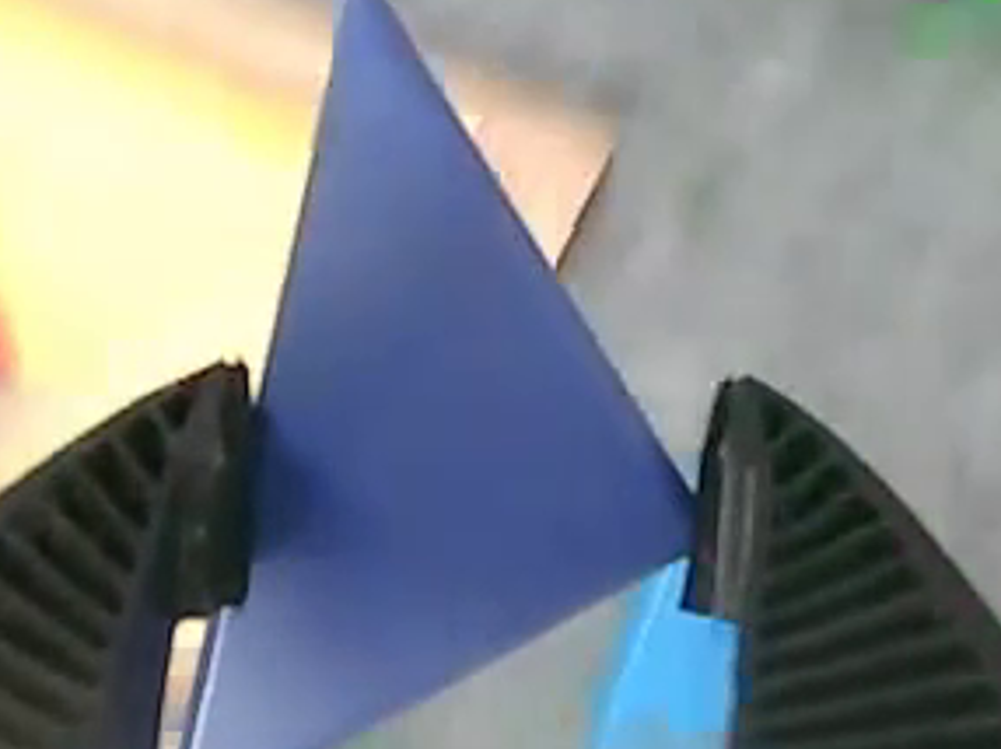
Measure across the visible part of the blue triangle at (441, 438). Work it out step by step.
Real size ~ 3.4 cm
Edge pixels: (262, 400), (686, 492)
Size in pixels = sqrt((686 - 262)**2 + (492 - 400)**2) = 434 px
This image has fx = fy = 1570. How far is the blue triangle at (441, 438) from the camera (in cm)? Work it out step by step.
Depth = focal length * real size / size in pixels = 1570 * 3.4 / 434 = 12.3 cm
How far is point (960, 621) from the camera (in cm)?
9.8
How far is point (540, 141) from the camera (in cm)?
21.6
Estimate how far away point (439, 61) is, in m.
0.217
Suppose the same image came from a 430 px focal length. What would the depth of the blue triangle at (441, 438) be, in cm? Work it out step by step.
Depth = focal length * real size / size in pixels = 430 * 3.4 / 434 = 3.4 cm
